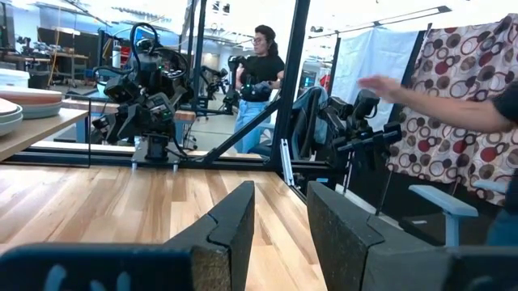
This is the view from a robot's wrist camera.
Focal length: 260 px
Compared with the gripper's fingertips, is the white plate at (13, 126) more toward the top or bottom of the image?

top

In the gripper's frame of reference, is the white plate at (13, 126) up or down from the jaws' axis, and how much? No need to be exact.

down by 0.04 m

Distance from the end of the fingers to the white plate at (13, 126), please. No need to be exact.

0.44 m

